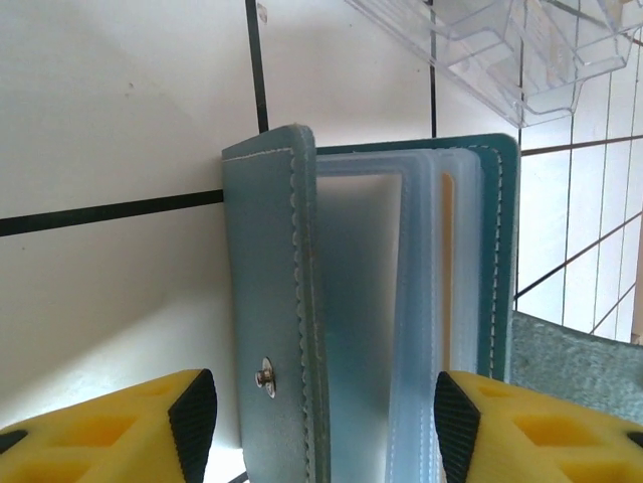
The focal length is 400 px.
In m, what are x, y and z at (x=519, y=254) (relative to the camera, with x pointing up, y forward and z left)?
(-0.007, 0.279, -0.141)

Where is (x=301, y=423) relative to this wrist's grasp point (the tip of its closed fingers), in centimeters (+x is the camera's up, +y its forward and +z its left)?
(-0.5, -0.6, 0.5)

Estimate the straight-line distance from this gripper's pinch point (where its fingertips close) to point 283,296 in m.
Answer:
0.025

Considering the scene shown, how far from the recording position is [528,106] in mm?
261

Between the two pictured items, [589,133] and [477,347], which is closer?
[477,347]

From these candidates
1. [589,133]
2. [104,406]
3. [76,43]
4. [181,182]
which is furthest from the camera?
[589,133]

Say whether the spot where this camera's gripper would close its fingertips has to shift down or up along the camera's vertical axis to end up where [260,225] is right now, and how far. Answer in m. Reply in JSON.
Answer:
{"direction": "up", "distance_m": 0.039}

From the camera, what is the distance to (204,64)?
0.384 feet

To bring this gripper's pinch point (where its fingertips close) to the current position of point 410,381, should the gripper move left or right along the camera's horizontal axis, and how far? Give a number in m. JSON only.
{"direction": "right", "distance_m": 0.021}

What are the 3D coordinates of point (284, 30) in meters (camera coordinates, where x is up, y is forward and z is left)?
(0.072, 0.133, 0.012)

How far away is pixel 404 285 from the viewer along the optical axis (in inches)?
3.72

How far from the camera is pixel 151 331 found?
115mm

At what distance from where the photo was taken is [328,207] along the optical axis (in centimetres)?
10.3

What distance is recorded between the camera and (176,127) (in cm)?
11.4

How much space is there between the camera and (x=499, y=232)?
9.8cm

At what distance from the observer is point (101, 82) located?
100 mm

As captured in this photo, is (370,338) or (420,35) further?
(420,35)

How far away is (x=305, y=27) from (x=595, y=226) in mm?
381

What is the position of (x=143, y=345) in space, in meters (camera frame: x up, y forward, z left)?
(-0.029, 0.114, 0.051)

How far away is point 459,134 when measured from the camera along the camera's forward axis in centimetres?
21.2

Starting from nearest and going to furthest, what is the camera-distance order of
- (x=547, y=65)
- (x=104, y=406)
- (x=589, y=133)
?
1. (x=104, y=406)
2. (x=547, y=65)
3. (x=589, y=133)

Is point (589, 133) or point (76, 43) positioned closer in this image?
point (76, 43)

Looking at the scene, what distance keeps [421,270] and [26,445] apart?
80 millimetres

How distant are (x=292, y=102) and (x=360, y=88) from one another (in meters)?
0.035

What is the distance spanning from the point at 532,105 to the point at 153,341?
27.1 centimetres

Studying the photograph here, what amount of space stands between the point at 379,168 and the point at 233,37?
67mm
